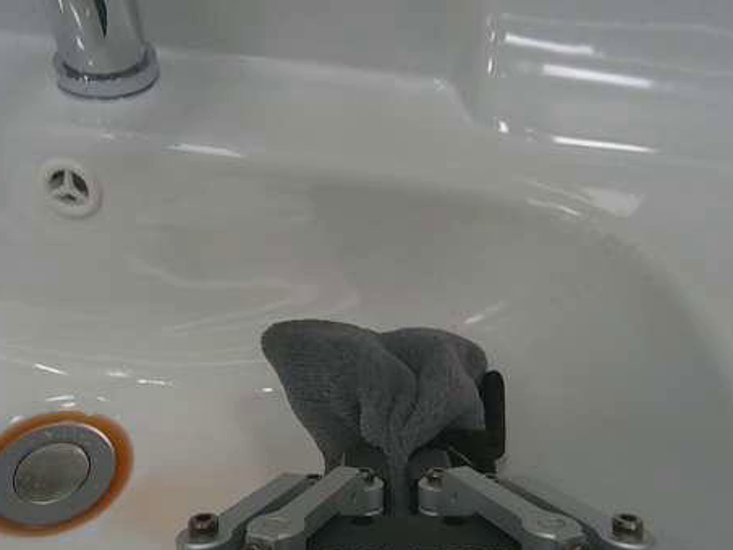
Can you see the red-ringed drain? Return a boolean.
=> true
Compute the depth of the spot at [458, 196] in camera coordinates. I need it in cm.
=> 27.8 cm
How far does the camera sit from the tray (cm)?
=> no tray in view
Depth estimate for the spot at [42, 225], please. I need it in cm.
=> 29.3 cm
